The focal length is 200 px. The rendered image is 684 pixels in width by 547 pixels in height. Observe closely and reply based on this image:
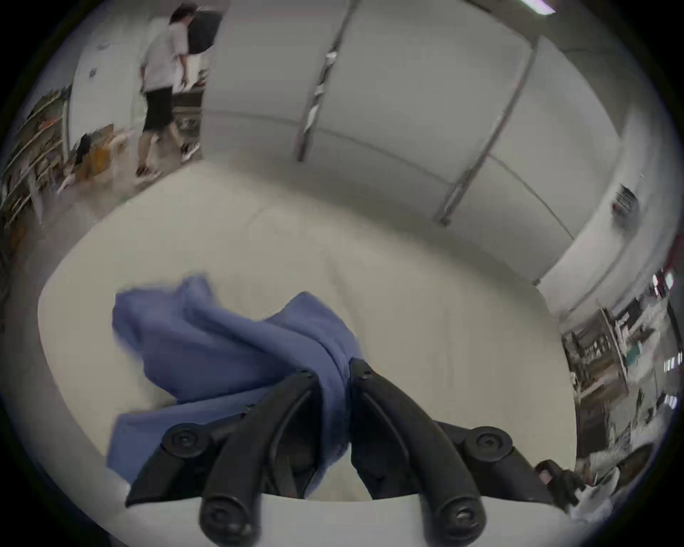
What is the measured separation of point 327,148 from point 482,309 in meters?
1.194

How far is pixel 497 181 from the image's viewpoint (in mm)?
925

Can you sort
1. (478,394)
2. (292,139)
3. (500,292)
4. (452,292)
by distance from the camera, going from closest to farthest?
(478,394), (452,292), (500,292), (292,139)

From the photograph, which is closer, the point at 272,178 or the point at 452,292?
the point at 452,292

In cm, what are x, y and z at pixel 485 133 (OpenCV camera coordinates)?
(83.0, -81.5, 78.3)

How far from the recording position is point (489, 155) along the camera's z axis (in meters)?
0.845

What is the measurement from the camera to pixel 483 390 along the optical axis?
13.85 inches

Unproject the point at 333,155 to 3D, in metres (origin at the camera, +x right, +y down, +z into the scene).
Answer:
(-0.052, -0.749, 1.131)

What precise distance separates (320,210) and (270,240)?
22.3 cm

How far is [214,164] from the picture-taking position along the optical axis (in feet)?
2.185

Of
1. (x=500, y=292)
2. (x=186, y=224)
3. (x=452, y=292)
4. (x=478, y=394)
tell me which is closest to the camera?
(x=478, y=394)

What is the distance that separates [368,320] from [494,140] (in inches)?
49.46

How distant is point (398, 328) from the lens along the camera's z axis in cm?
41.0

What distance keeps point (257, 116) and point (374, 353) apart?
1506 mm

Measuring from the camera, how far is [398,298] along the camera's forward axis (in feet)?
1.530

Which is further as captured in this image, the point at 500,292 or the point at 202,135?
the point at 202,135

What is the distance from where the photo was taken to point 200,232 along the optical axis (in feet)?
1.361

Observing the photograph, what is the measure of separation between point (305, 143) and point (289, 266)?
1.074 metres

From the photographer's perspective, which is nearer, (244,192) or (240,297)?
(240,297)

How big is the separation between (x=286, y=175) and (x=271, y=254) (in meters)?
0.466

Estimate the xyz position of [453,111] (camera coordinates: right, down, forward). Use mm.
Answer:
(620, -904, 768)

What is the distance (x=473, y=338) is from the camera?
0.449 metres

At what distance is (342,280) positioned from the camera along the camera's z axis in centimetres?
45.2
